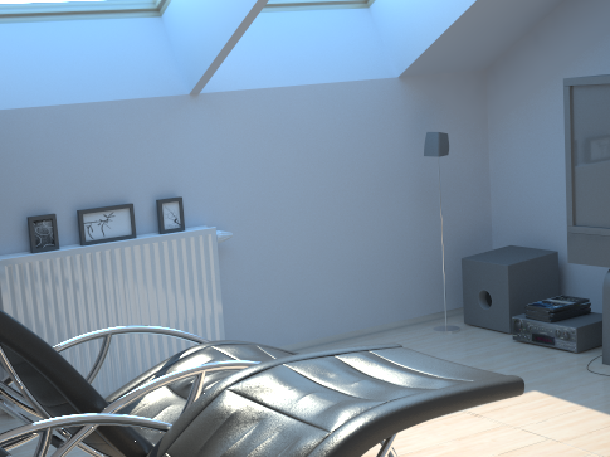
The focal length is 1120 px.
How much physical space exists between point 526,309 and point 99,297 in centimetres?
235

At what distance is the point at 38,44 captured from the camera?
222 inches

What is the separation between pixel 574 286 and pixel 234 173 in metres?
2.13

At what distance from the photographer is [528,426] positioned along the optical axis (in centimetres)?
483

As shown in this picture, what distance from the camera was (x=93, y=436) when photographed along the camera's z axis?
3.57m

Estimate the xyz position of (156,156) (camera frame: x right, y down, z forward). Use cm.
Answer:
(-78, -38, 585)

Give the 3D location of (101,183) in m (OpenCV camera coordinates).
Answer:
(-1.04, -0.23, 5.69)

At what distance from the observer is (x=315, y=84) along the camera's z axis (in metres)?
6.35

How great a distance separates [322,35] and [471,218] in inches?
59.3

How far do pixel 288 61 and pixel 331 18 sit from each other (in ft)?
1.59

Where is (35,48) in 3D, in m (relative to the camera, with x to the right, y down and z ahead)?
(-1.36, -0.91, 5.63)

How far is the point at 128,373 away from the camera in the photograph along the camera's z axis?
573 cm

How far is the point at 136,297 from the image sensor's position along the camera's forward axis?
18.7 feet

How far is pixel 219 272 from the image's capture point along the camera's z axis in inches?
235

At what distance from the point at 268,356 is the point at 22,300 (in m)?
1.65

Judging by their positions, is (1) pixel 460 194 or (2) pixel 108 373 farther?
(1) pixel 460 194

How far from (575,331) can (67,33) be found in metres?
3.08

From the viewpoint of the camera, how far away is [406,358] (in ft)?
11.3

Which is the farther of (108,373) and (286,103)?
(286,103)

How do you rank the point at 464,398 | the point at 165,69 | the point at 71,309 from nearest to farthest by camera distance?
the point at 464,398 < the point at 71,309 < the point at 165,69

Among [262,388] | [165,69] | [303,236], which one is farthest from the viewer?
[303,236]

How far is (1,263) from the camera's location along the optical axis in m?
5.31

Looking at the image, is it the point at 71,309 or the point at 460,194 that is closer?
the point at 71,309
